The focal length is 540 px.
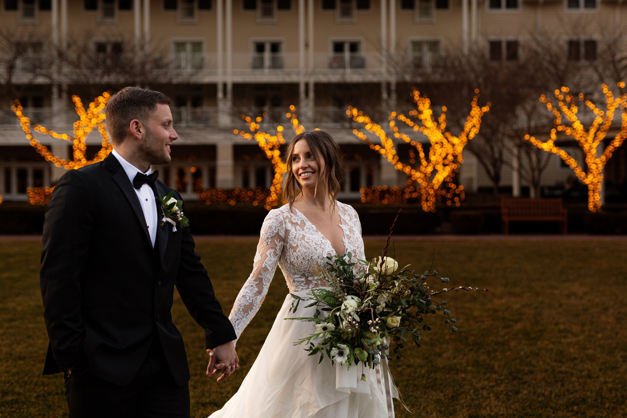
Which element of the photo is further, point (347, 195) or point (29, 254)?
point (347, 195)

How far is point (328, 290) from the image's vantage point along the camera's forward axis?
2.69 meters

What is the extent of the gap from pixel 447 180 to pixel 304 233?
63.1 ft

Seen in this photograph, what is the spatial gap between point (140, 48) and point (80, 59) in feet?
8.55

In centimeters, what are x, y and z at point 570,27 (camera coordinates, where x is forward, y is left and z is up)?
(2416, -1153, 813)

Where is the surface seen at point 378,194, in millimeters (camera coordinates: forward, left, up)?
(25781, -3111, 707)

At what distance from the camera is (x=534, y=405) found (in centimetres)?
455

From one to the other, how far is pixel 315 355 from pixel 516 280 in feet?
24.3

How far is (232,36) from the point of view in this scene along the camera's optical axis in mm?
31672

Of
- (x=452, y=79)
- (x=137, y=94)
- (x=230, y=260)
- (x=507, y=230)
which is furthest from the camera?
(x=452, y=79)

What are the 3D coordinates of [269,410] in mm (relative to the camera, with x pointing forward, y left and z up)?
(2902, 236, -1084)

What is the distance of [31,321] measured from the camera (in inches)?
283

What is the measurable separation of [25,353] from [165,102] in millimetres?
4709

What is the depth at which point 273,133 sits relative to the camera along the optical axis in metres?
25.6

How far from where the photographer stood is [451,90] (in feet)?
61.5

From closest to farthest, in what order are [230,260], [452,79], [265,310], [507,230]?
[265,310] < [230,260] < [507,230] < [452,79]

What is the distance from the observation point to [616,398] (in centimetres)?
466

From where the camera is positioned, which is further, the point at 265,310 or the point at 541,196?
the point at 541,196

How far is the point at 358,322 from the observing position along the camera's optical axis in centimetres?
256

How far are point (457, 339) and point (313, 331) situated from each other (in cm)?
394

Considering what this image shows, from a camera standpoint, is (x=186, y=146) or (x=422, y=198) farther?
(x=186, y=146)

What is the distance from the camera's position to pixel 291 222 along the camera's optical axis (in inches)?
123

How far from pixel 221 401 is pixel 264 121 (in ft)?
67.5
